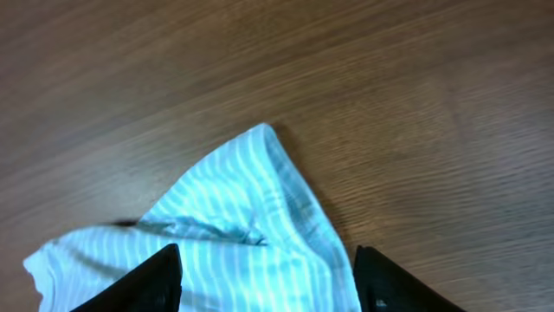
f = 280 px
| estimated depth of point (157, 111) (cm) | 25.3 |
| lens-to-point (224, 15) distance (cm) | 24.6 |
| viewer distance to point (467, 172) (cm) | 19.9 |
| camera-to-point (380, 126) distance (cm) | 21.3 |
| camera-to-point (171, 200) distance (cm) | 23.1 |
